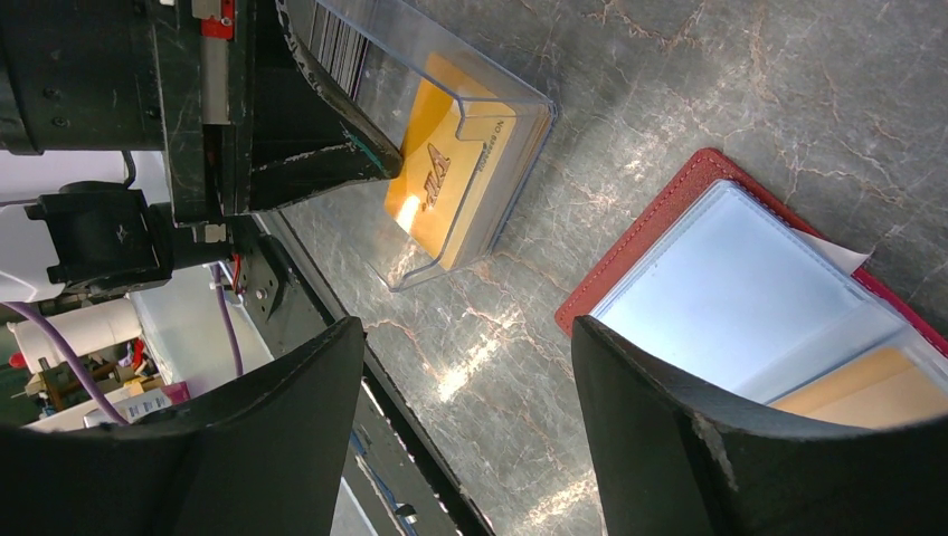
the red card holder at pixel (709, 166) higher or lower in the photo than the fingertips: higher
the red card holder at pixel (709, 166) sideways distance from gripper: 87 millimeters right
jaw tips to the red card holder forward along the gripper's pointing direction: 57 millimeters
